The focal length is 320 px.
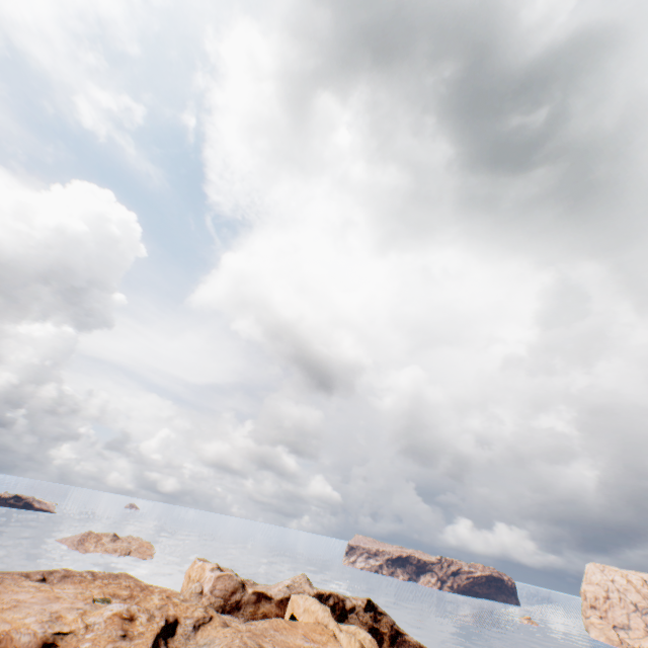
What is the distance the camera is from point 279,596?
5834 cm

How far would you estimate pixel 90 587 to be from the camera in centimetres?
4678

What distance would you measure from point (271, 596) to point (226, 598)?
27.2 feet

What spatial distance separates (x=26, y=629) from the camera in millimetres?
25844

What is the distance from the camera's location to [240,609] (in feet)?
177

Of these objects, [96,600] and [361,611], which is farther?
[361,611]

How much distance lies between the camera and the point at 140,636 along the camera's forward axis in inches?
1160

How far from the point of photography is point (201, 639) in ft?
109

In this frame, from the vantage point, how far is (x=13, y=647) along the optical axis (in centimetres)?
2384

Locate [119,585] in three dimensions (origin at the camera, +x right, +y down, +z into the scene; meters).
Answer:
(-32.41, 41.58, 51.47)

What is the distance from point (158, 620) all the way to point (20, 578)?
20.6m

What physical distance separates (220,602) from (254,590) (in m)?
6.00

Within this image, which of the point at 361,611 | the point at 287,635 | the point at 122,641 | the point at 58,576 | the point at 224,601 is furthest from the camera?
the point at 361,611

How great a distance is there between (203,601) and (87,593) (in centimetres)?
2242

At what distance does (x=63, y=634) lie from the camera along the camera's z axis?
27.6 metres

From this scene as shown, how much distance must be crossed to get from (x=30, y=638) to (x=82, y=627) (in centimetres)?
482

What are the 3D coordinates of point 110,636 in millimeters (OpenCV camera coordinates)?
(-18275, 26783, 27781)

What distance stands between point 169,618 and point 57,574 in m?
26.0

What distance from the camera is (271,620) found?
4559 centimetres

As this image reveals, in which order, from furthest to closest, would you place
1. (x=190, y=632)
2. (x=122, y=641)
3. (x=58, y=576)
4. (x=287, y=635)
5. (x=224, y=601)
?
(x=224, y=601), (x=58, y=576), (x=287, y=635), (x=190, y=632), (x=122, y=641)

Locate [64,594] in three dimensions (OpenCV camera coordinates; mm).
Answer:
(-28455, 29676, 35500)

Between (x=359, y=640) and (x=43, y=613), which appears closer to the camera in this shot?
(x=43, y=613)

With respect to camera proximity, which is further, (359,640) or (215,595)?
(215,595)
